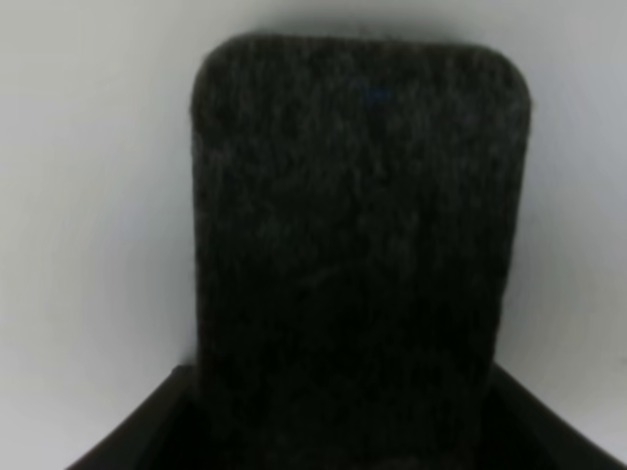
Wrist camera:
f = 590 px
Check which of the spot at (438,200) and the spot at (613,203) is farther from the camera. The spot at (613,203), I'd say.
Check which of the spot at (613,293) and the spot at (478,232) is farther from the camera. The spot at (613,293), I'd say.
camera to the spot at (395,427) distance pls 95 mm from the camera.
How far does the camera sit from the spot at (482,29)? Maybe 101 mm.
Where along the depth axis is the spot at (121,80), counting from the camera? Approximately 102 mm.
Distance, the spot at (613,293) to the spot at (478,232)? Just about 42 mm.
